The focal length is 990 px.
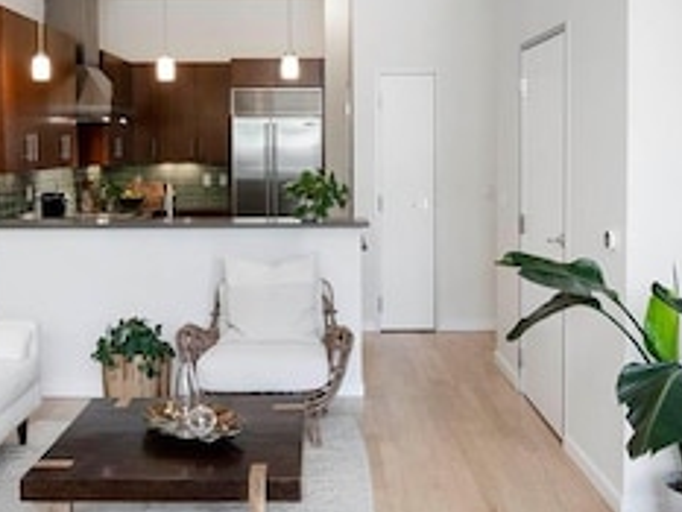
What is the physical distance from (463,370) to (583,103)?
8.73 feet

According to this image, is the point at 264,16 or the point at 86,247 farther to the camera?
the point at 264,16

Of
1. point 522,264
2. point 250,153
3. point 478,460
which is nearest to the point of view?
point 522,264

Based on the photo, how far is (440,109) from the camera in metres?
7.95

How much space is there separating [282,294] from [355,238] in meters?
0.68

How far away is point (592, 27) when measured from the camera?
450 cm

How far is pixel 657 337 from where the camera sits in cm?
374

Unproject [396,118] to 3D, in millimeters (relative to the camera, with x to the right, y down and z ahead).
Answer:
(448, -1108, 7983)

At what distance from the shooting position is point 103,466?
3.44m

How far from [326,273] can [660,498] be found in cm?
273

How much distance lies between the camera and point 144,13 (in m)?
10.1

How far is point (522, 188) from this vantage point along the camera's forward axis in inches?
238

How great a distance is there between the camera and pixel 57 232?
20.2 feet

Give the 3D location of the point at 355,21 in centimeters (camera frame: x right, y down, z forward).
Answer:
(12, -186, 790)

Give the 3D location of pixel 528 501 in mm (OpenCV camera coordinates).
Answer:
(812, 1065, 4296)

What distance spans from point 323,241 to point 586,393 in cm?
213

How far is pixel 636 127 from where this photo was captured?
403 centimetres

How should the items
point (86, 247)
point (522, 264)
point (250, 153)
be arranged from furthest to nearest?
point (250, 153), point (86, 247), point (522, 264)

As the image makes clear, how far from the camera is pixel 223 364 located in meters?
5.10

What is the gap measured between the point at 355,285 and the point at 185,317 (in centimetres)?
109

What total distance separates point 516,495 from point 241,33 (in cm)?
698

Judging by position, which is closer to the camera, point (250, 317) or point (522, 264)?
point (522, 264)

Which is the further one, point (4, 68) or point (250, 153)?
point (250, 153)
